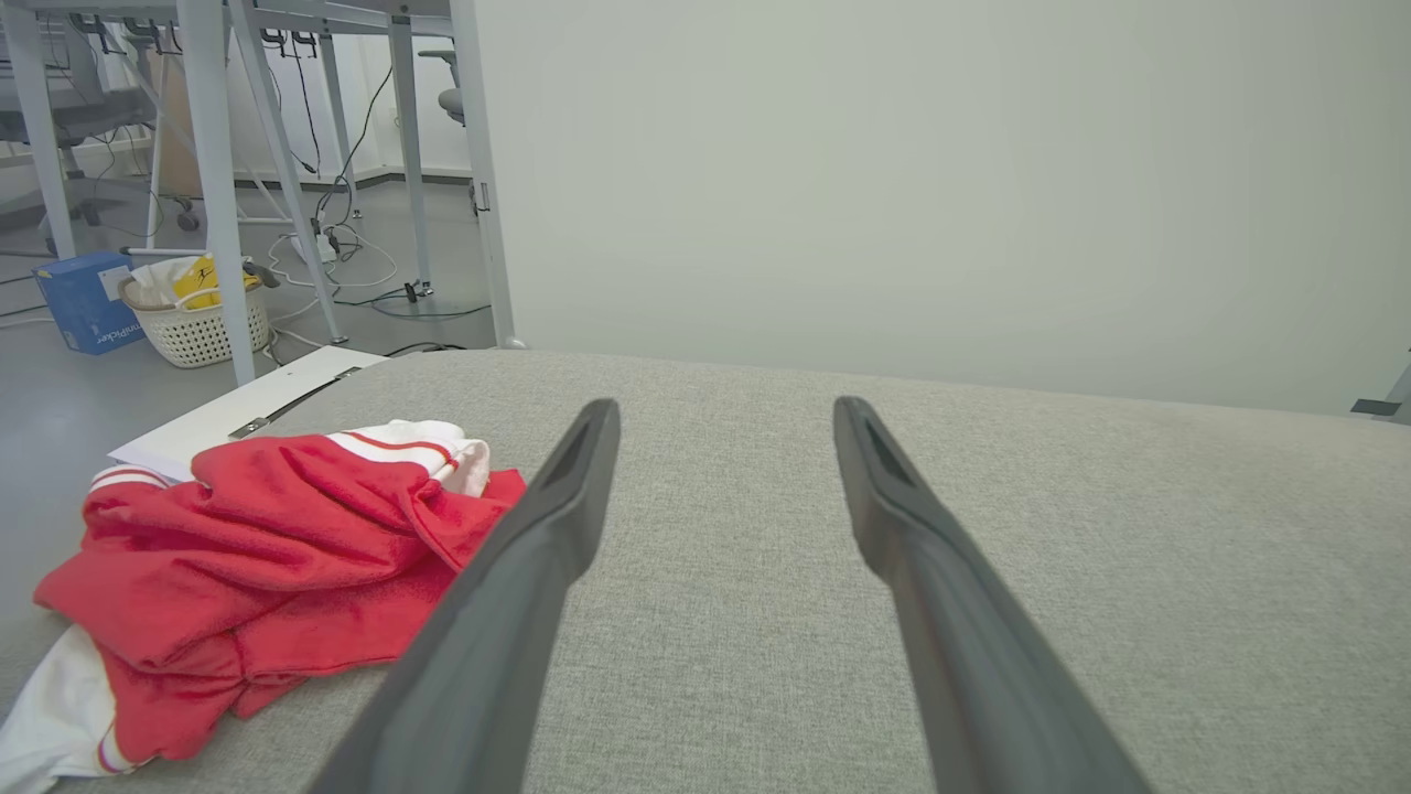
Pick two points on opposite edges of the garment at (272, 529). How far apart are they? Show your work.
Actual size ≈ 10.2 cm
Edges: (254, 439), (304, 679)
Size in pixels = √((304 − 254)² + (679 − 439)²) = 245 px
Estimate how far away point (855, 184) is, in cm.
60.4
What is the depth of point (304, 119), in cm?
226.8
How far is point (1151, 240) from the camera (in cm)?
59.1
